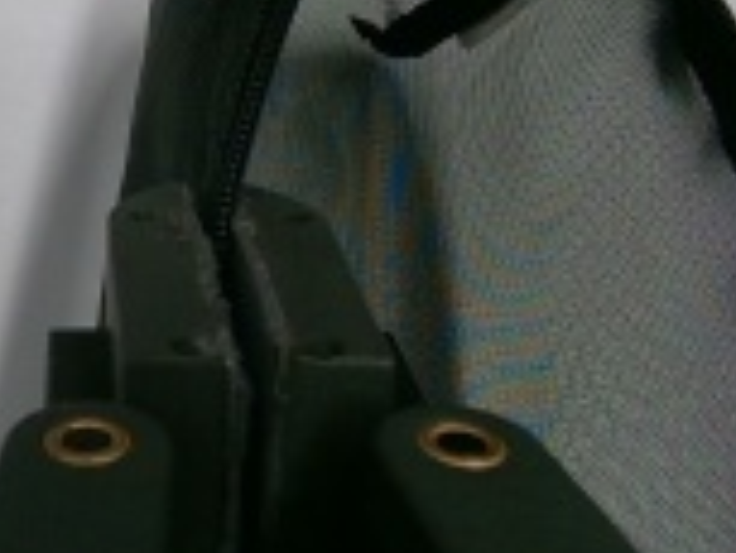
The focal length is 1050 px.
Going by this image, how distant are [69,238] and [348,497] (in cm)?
12.7

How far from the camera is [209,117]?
12.2cm

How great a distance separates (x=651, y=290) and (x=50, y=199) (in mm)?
123

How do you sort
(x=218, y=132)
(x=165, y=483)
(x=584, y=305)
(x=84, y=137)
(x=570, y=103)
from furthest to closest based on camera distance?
(x=570, y=103)
(x=584, y=305)
(x=84, y=137)
(x=218, y=132)
(x=165, y=483)

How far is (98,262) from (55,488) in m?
0.133

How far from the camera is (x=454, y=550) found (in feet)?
0.222

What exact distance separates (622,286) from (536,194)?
0.083ft

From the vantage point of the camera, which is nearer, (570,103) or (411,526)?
(411,526)

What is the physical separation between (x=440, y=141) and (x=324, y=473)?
16.0cm

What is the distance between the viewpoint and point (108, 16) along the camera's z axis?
0.220m

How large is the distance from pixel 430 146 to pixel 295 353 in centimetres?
15.8

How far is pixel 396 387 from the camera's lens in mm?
85

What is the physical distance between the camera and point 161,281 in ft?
0.298

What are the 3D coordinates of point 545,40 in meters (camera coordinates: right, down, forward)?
(0.039, -0.054, 0.252)

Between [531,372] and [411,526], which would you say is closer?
[411,526]

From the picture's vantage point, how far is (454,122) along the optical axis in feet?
0.784

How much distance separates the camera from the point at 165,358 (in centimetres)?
8.1

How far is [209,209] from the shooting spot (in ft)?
0.370

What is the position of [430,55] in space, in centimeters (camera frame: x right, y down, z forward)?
(1.3, -5.0, 24.3)

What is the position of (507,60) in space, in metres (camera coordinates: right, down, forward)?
(0.030, -0.049, 0.248)

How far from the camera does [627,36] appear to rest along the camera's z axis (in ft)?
0.844

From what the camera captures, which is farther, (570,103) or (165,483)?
(570,103)

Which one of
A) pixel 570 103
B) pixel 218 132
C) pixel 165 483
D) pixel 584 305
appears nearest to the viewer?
pixel 165 483
